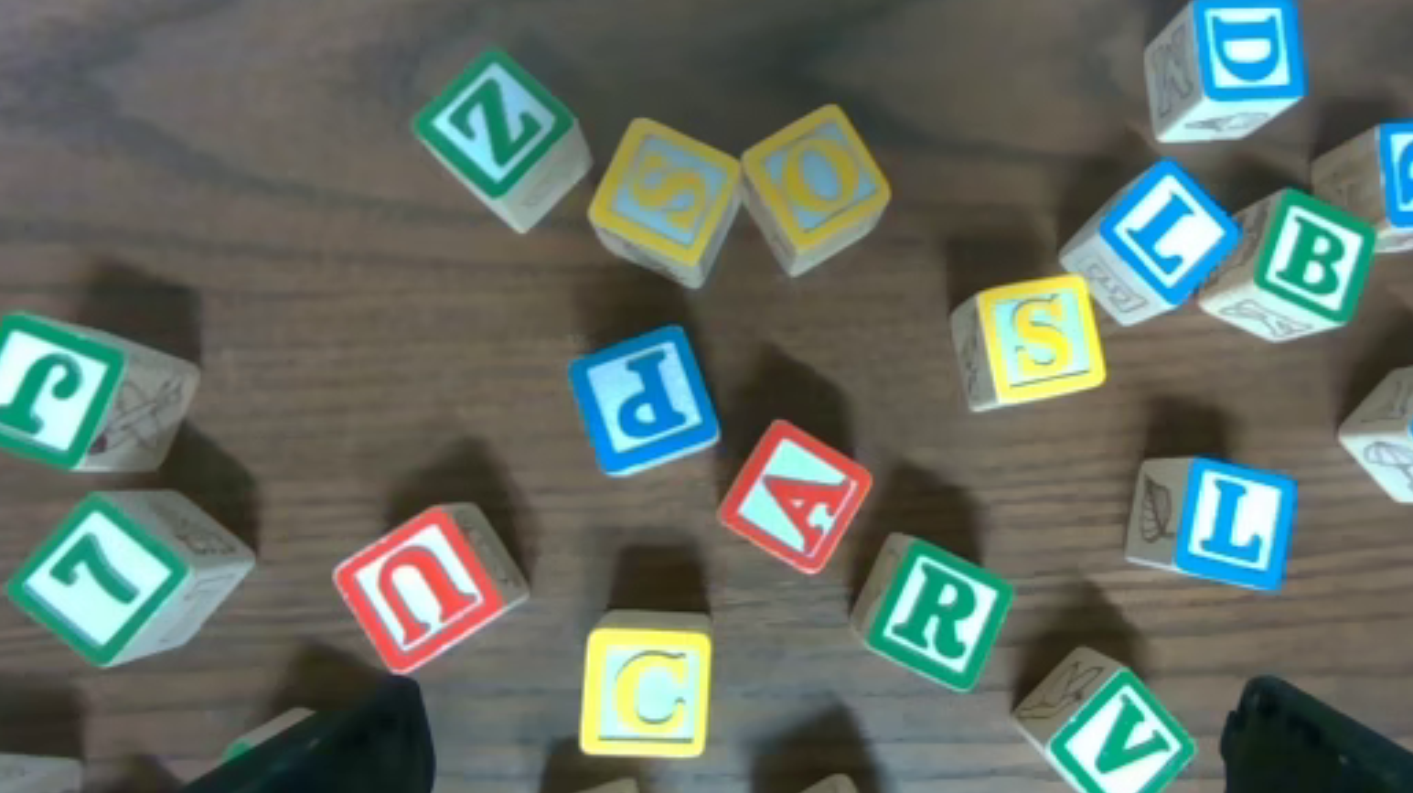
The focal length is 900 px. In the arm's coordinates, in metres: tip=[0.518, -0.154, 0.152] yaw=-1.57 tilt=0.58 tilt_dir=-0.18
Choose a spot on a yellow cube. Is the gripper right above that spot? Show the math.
Yellow cube: pixel (646, 659)
Where the gripper would land: (750, 597)
Offset right in the picture ≈ -0.026 m
Offset up in the picture ≈ -0.012 m
Picture right, in the arm's axes = (cos(yaw), sin(yaw)) = (cos(-1.57), sin(-1.57)) = (0.001, -1.000)
Picture up, in the arm's axes = (-sin(yaw), cos(yaw)) = (1.000, 0.001)
Move = offset right · picture right + offset up · picture up = -0.026 · (0.001, -1.000) + (-0.012) · (1.000, 0.001) = (-0.012, 0.026) m
Goal = tip + move = (0.518, -0.154) + (-0.012, 0.026) = (0.506, -0.128) m
Distance to move = √((-0.012)² + 0.026²) = 0.029 m
Lined up (within 0.02 m)? 0.029 ≥ 0.02, so no
